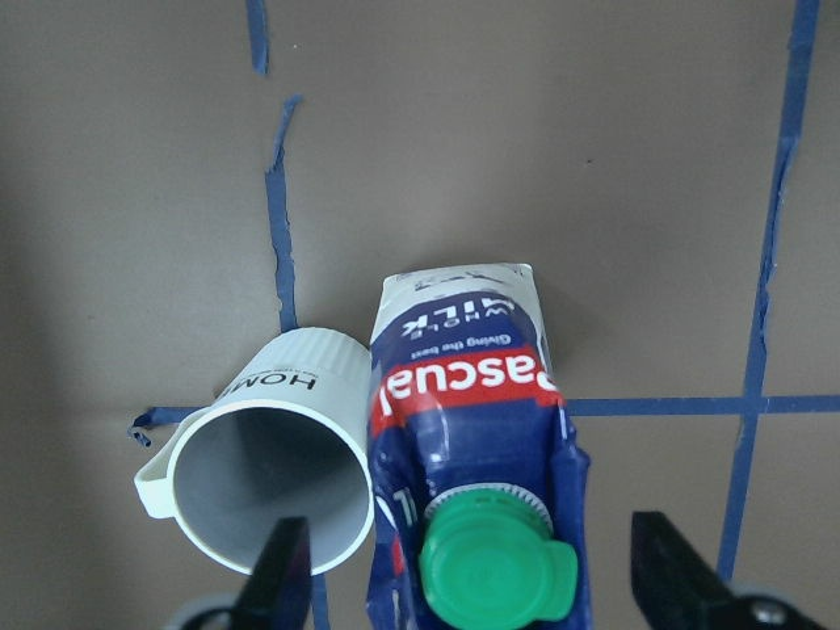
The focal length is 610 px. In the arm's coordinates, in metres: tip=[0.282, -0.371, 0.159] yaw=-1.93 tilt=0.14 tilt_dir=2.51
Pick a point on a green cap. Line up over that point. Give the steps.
Green cap: at (494, 570)
Spot straight below the gripper: (468, 536)
Error right in the picture ≈ 0.005 m
Error up in the picture ≈ 0.006 m, after correcting for the viewing angle (in raw pixels, the point is below the landing spot)
Picture right, in the arm's axes = (cos(yaw), sin(yaw)) = (cos(-1.93), sin(-1.93)) = (-0.352, -0.936)
Picture up, in the arm's axes = (-sin(yaw), cos(yaw)) = (0.936, -0.352)
Move = error right × picture right + error up × picture up = 0.005 × (-0.352, -0.936) + 0.006 × (0.936, -0.352) = (0.004, -0.007) m
New position = tip + move = (0.282, -0.371) + (0.004, -0.007) = (0.286, -0.378) m
Length of the move = √(0.004² + (-0.007)²) = 0.008 m
Lined up before moving (within 0.02 m)? 0.008 < 0.02, so yes
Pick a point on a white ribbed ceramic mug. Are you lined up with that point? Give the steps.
White ribbed ceramic mug: at (272, 452)
Spot straight below the gripper: (468, 536)
Error right in the picture ≈ -0.096 m
Error up in the picture ≈ -0.045 m, after correcting for the viewing angle (in raw pixels, the point is above the landing spot)
Picture right, in the arm's axes = (cos(yaw), sin(yaw)) = (cos(-1.93), sin(-1.93)) = (-0.352, -0.936)
Picture up, in the arm's axes = (-sin(yaw), cos(yaw)) = (0.936, -0.352)
Move = error right × picture right + error up × picture up = -0.096 × (-0.352, -0.936) + (-0.045) × (0.936, -0.352) = (-0.008, 0.106) m
New position = tip + move = (0.282, -0.371) + (-0.008, 0.106) = (0.274, -0.265) m
Length of the move = √((-0.008)² + 0.106²) = 0.106 m
Lined up (within 0.02 m)? 0.106 ≥ 0.02, so no
